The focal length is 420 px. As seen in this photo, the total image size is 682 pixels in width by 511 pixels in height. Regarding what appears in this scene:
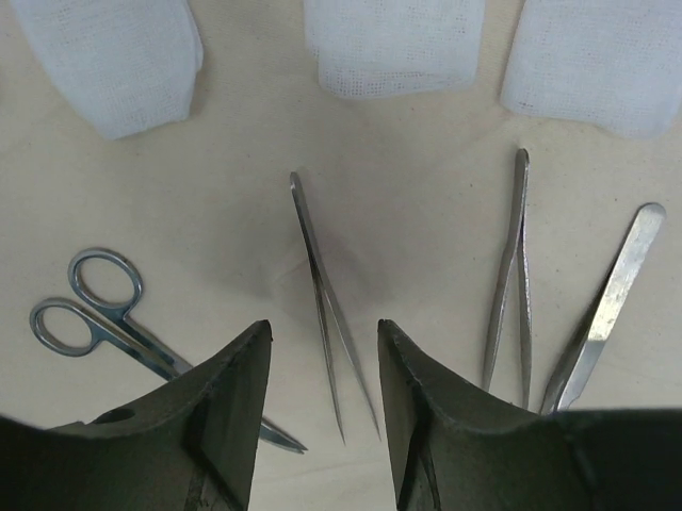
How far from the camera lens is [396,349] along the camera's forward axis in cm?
11.2

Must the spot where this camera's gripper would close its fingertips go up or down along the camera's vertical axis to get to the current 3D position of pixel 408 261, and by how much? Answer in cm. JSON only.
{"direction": "up", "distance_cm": 2.4}

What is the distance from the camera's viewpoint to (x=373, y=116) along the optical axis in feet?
0.426

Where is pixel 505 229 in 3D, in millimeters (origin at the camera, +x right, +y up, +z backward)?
(55, 10, -145)

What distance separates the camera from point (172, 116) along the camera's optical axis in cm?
13.0

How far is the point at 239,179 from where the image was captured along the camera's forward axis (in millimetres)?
140

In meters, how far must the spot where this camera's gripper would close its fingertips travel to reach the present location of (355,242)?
0.032

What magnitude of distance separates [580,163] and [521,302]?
55 millimetres

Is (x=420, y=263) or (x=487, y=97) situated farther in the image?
(x=420, y=263)

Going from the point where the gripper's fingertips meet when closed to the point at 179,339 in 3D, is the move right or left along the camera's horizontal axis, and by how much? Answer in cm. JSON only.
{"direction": "left", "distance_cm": 6.2}

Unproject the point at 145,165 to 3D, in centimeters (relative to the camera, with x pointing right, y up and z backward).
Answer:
(-6.8, 3.2, -13.9)

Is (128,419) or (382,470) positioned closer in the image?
(128,419)

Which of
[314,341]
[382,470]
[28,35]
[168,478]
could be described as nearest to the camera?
[168,478]

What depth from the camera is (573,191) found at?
13.8 centimetres

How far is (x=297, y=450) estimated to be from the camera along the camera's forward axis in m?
0.201

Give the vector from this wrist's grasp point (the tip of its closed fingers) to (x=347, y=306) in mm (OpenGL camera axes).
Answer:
(8, 6, -14)

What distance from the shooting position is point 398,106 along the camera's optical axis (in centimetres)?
12.9

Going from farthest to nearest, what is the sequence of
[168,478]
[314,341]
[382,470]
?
[382,470] > [314,341] > [168,478]

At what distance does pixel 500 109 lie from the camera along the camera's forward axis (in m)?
0.127

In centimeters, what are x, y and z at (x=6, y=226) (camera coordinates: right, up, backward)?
(-12.6, 1.2, -15.1)

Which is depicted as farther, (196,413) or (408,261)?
(408,261)

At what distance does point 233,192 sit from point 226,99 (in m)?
0.030

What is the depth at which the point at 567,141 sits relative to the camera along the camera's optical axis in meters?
0.131

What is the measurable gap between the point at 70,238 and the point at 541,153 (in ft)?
0.554

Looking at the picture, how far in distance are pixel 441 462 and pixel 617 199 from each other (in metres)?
0.122

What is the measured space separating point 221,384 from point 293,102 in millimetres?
86

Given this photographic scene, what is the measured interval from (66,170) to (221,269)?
2.42 inches
